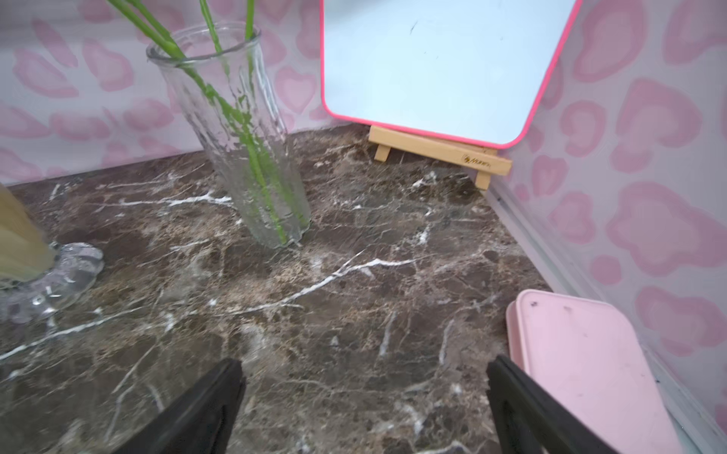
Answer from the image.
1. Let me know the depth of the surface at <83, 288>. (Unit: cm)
The surface at <83, 288> sits about 29.1 centimeters away.
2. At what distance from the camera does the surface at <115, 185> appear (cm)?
About 40.5 centimeters from the camera.
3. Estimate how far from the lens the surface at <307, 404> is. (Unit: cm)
Roughly 21.5 centimeters.
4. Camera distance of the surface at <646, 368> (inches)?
It's 7.6 inches away.
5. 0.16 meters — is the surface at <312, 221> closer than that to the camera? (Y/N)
N
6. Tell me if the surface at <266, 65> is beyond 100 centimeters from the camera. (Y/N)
N
